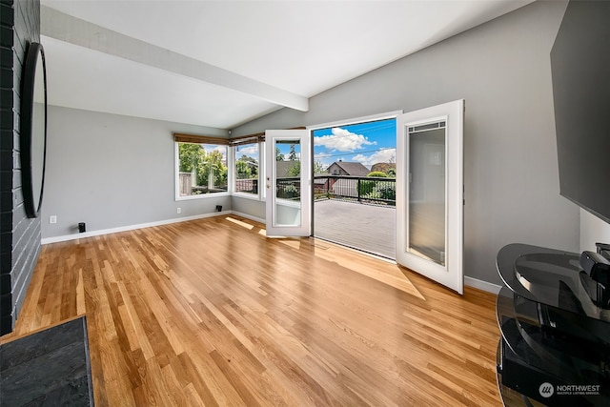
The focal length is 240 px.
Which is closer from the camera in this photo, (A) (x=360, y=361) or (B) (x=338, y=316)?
(A) (x=360, y=361)

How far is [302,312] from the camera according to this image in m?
2.01

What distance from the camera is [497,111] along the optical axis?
85.3 inches

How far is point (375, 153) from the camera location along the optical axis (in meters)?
7.79

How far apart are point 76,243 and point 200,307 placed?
3354 mm

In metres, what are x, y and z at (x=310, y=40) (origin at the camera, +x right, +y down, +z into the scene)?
(0.05, -1.64, 2.38)

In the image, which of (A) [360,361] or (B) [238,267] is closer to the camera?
(A) [360,361]

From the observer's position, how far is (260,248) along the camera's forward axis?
3.66 meters

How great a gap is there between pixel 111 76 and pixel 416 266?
14.2 ft

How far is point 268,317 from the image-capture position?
76.0 inches

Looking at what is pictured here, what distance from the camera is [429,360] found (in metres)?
1.48

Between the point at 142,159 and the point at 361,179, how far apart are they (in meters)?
5.75

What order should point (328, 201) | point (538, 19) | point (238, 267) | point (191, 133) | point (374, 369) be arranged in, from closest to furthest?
point (374, 369), point (538, 19), point (238, 267), point (191, 133), point (328, 201)

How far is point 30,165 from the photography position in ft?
2.92

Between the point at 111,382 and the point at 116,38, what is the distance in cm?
282

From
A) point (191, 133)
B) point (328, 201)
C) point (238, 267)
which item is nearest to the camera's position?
point (238, 267)

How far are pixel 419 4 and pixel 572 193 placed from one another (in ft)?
5.85

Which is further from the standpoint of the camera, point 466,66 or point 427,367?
point 466,66

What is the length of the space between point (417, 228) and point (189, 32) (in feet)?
10.3

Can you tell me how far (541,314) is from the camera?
3.02 ft

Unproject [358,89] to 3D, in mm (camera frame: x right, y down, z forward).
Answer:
(753, -1599, 3303)

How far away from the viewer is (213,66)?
2.87 metres

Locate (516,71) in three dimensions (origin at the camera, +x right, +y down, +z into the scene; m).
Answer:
(1.83, -1.15, 2.05)
